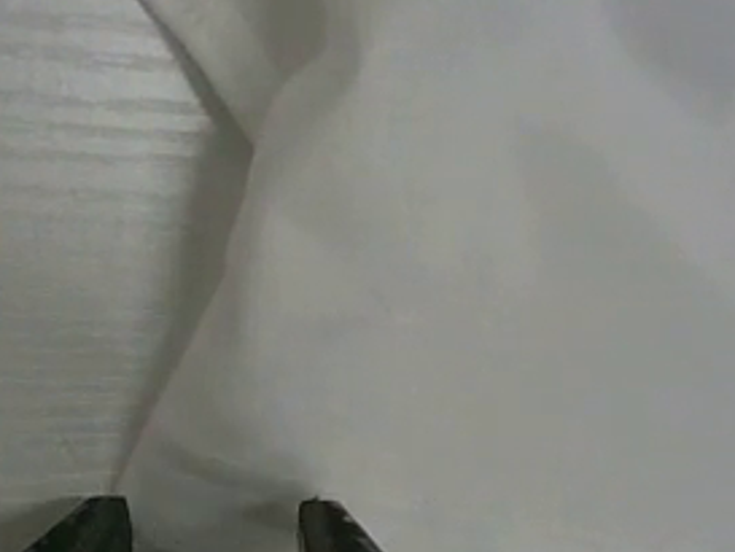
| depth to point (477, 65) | 175 mm. |
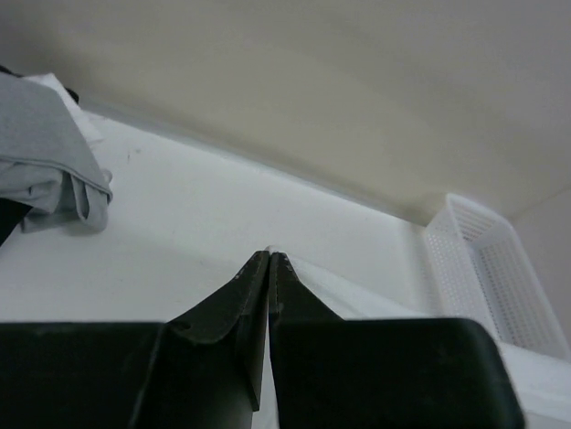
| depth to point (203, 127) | 608 mm. |
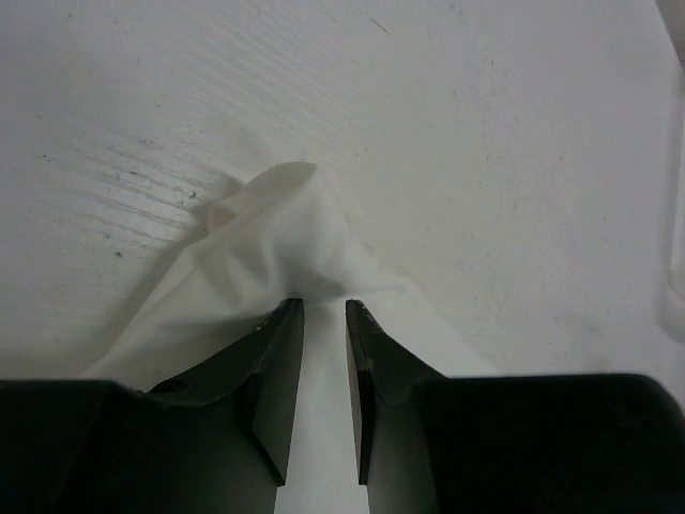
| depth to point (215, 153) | 135 mm. |
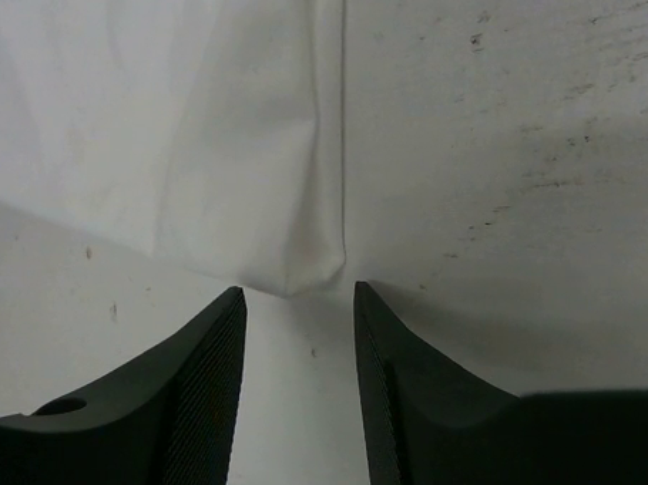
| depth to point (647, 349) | 113 mm. |
